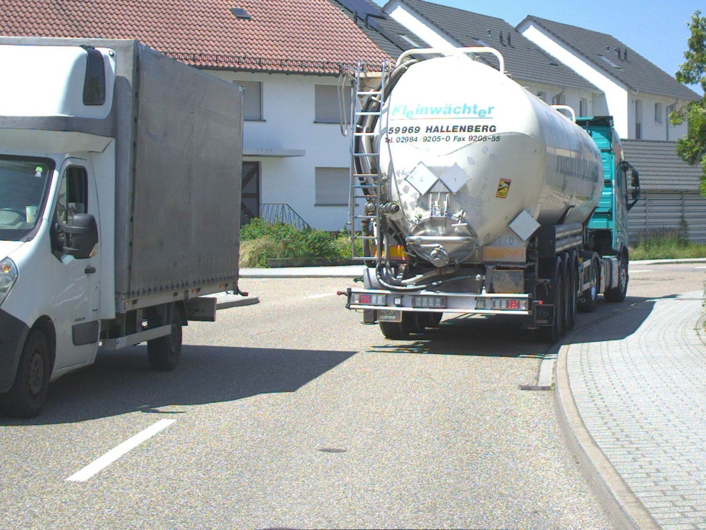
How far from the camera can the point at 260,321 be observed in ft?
78.4

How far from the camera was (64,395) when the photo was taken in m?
12.4

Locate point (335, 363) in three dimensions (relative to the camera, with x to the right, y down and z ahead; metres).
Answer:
(-0.21, 1.13, 17.59)

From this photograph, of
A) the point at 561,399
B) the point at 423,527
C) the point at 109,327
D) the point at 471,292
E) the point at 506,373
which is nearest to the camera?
the point at 423,527

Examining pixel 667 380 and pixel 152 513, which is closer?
pixel 152 513

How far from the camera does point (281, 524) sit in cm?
812

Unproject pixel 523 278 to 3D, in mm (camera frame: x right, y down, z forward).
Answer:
(2110, 167, 18636)

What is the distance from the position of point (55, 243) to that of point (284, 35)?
3947cm

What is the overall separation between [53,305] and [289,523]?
450 cm

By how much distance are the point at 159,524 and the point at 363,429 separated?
157 inches

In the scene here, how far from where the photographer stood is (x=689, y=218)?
61.8 metres

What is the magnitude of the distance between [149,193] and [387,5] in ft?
209

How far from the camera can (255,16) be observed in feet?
169

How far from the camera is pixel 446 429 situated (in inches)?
472

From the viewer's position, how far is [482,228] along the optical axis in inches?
732

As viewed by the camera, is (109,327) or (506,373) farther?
(506,373)

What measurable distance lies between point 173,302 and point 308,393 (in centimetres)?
167

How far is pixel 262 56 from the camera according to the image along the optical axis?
48913mm

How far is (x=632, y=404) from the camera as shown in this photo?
12841 millimetres

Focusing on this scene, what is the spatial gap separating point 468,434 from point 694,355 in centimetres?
623

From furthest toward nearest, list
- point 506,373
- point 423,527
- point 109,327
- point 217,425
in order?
point 506,373, point 109,327, point 217,425, point 423,527

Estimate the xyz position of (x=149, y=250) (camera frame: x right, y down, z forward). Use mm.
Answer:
(-1875, -133, 13947)

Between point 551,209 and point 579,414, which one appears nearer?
point 579,414
